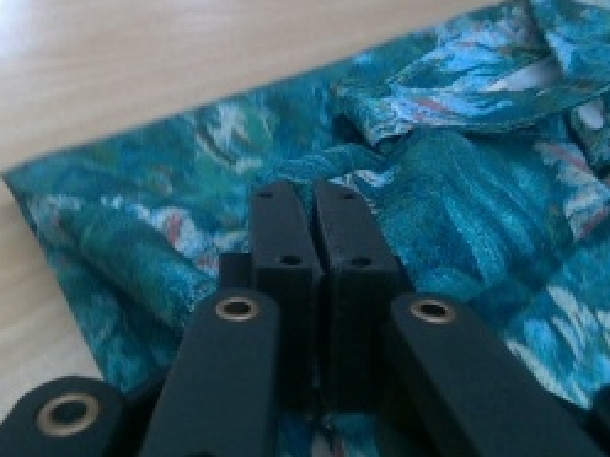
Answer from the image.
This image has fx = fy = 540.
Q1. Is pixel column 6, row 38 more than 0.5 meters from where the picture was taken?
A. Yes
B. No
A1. B.

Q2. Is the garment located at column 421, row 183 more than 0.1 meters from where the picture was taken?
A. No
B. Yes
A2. B.

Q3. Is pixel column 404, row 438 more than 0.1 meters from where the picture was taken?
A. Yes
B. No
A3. B.

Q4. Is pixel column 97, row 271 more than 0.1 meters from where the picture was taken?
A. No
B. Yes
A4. B.

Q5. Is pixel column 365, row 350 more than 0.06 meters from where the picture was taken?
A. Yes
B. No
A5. A.

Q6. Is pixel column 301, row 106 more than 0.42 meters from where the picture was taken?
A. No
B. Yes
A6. A.

